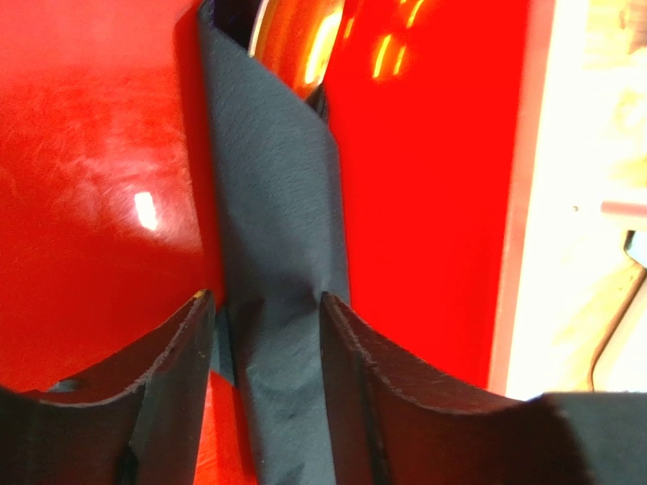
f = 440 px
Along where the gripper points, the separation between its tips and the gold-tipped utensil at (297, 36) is 65 millimeters.
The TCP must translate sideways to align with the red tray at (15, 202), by 67 millimeters to the left.
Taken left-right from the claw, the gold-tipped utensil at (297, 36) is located 10 millimeters to the right.
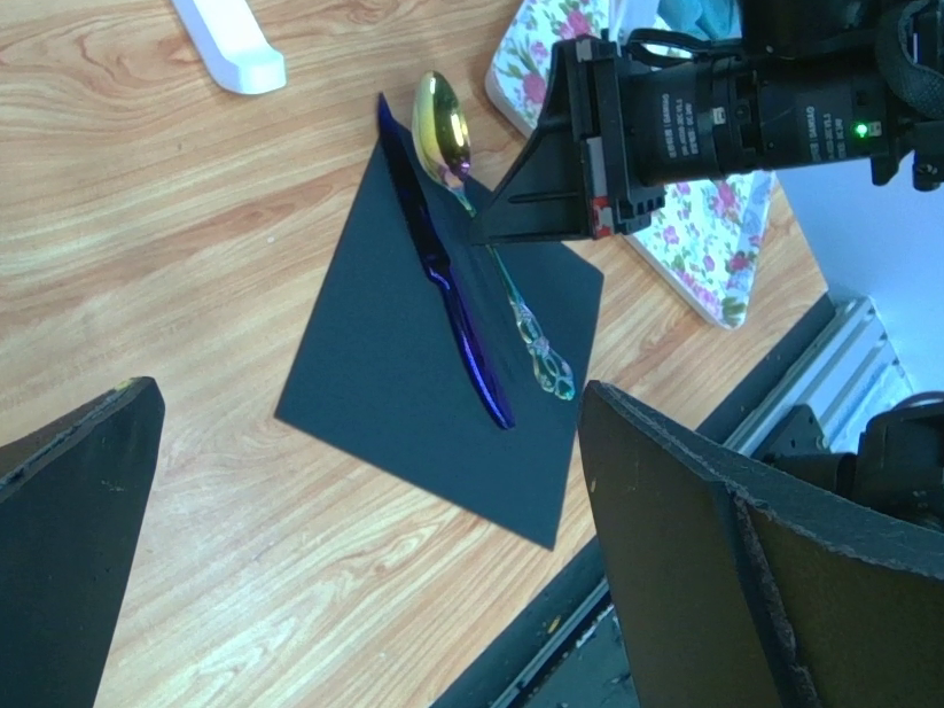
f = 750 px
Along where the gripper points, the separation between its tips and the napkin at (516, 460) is 136 millimeters.
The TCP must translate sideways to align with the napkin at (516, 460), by 86 millimeters to the right.
